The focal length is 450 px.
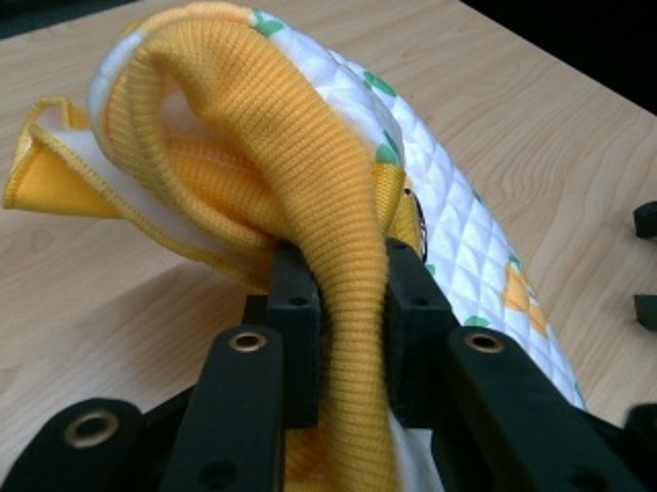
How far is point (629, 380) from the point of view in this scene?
0.770 ft

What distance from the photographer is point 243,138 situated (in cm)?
8.4

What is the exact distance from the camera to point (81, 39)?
0.314 meters

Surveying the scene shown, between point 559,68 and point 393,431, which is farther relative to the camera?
point 559,68

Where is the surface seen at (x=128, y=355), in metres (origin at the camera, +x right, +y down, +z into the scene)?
(-0.091, 0.050, 0.196)

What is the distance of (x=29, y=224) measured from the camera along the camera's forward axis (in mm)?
224

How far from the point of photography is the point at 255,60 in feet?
0.267

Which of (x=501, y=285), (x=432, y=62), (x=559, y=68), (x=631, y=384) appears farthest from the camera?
(x=559, y=68)

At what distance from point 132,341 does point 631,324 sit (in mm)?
262

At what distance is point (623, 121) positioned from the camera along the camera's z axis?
14.35 inches

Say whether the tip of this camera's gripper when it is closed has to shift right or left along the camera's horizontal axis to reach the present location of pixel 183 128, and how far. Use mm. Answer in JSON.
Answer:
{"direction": "left", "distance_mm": 31}

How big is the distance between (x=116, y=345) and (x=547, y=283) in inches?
9.07

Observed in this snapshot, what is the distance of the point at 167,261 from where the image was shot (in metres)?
0.226

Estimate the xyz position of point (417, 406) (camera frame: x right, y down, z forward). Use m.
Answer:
(0.015, 0.028, 0.078)

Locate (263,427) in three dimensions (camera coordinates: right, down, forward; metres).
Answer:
(-0.008, 0.022, 0.052)

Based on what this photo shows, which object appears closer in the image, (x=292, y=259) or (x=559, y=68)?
(x=292, y=259)

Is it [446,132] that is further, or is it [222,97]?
[446,132]

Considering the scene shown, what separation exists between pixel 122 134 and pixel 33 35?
310mm

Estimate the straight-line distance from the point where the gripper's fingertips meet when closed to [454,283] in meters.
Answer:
0.032

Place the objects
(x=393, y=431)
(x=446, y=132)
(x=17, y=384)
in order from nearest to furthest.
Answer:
(x=393, y=431)
(x=17, y=384)
(x=446, y=132)

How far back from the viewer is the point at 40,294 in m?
0.204

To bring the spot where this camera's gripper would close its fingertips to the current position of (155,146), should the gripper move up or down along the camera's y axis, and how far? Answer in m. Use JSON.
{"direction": "up", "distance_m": 0.027}

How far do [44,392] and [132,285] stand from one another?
0.060 m

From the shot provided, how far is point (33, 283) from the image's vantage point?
0.676 feet

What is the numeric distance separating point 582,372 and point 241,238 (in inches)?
8.28

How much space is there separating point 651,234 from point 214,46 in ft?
1.000

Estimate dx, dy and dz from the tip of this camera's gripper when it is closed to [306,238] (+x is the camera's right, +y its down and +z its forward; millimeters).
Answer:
(-5, -9, -29)
